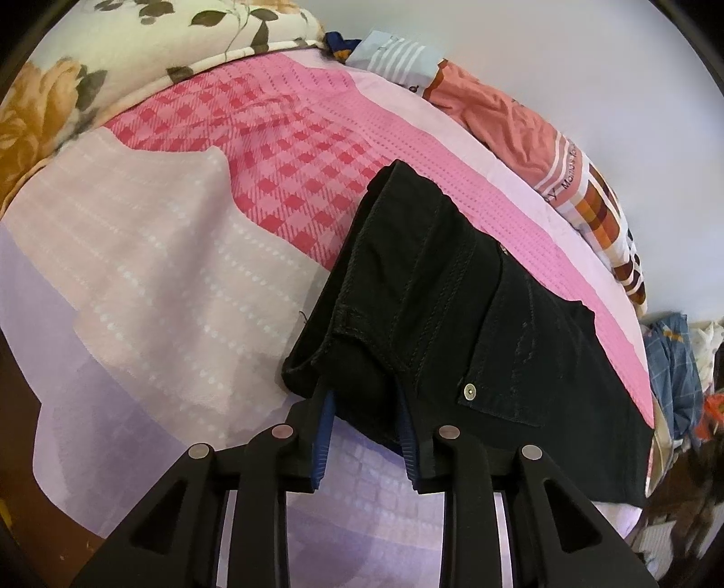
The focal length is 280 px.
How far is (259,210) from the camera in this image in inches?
6.63

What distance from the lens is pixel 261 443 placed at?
0.228 ft

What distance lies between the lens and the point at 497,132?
1.295 ft

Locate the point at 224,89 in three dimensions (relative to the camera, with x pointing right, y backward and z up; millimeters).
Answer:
(-138, -189, 216)

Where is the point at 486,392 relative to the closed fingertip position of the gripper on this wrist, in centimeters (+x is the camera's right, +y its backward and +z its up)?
(7.5, -2.1, -1.8)

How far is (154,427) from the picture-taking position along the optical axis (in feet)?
0.28

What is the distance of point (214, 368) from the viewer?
0.12 metres

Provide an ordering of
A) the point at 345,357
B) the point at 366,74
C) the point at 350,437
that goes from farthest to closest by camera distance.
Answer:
the point at 366,74 → the point at 350,437 → the point at 345,357

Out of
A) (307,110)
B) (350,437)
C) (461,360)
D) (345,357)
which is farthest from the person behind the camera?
(307,110)

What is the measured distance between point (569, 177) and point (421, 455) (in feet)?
1.92

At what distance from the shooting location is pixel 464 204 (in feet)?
0.91

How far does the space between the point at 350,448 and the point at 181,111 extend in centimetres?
29.5

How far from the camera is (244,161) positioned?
164 millimetres

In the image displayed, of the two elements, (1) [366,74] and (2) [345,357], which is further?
(1) [366,74]

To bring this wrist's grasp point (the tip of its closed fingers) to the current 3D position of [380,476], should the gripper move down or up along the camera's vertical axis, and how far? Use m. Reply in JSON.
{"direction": "down", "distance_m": 0.052}

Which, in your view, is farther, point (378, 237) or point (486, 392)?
point (486, 392)

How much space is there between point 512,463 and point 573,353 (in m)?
0.23

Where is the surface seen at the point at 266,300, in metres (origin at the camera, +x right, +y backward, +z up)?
(-0.052, -0.144, 0.003)

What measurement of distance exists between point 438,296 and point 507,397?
8.9 cm

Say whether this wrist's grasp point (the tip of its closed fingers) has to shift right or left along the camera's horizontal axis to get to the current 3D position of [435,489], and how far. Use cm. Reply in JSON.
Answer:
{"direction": "right", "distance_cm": 2.1}

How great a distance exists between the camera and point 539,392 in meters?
0.18

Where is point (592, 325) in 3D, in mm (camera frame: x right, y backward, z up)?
(289, -261, -25)

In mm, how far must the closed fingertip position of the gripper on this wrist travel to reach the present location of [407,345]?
27

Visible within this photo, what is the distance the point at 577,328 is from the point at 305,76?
1.484ft

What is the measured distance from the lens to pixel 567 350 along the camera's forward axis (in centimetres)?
21.7

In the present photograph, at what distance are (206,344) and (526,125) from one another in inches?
23.32
